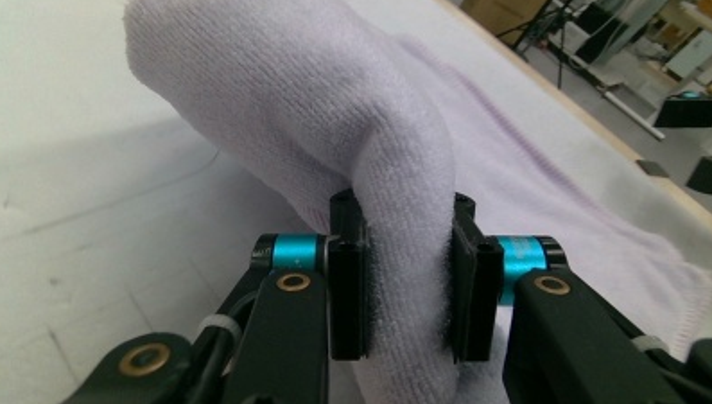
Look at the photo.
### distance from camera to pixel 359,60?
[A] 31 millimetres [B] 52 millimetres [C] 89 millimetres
[C] 89 millimetres

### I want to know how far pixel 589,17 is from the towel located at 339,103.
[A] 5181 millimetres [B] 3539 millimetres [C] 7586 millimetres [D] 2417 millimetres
[B] 3539 millimetres

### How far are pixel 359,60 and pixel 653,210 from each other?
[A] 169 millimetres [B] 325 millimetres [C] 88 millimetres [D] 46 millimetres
[B] 325 millimetres

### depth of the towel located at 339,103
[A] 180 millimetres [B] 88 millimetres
[B] 88 millimetres

